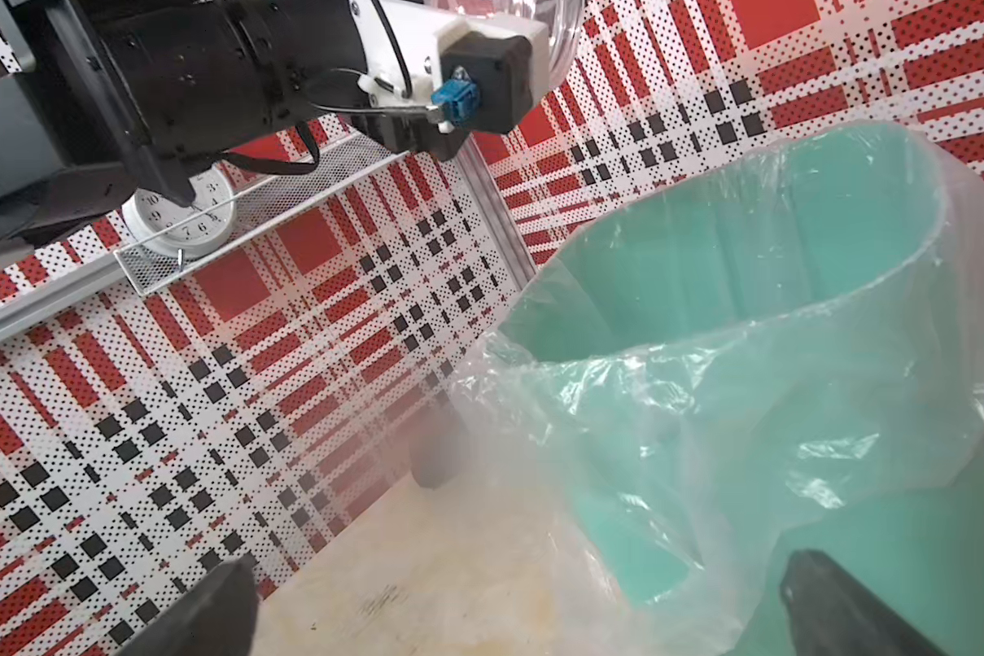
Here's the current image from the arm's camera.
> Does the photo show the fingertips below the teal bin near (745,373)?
yes
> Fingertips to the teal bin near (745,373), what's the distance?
about 116 mm
